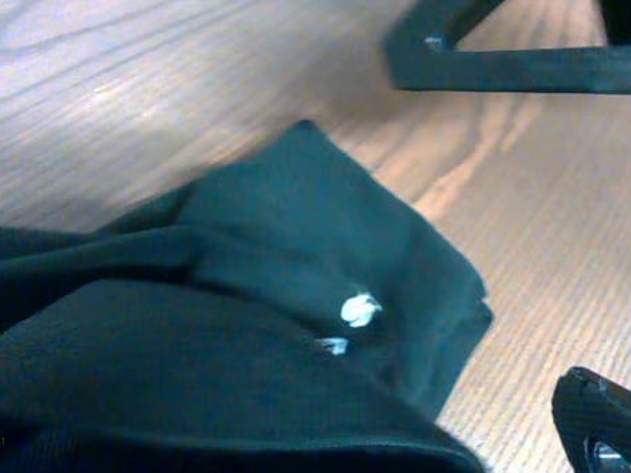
Operator: For this image, determine the depth of the point at [477, 274].
Robot: Around 0.235m.
Operator: From the camera, how far is the point at [486, 152]?
Robot: Depth: 0.278m.
Operator: what is the distance from camera to the point at [54, 29] minus the distance to the point at [362, 271]
Robot: It's 0.054m farther away.
Operator: Distance from camera: which is greater, the point at [320, 228] or the point at [221, 41]?
Robot: The point at [221, 41] is more distant.
Operator: What distance separates the point at [26, 211] from the camera?
Robot: I'd say 0.222m.
Operator: Between the point at [54, 29] and the point at [26, 211], how far is it?
Robot: Looks like 0.124m.
